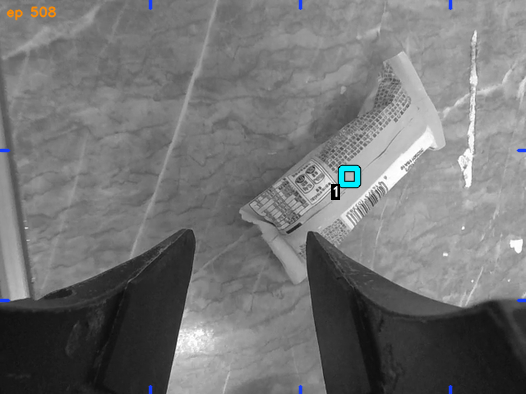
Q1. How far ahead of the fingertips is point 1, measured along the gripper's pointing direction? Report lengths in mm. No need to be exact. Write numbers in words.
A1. Thirty-eight millimetres

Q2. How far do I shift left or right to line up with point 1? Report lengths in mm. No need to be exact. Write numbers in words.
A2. Right forty-five millimetres

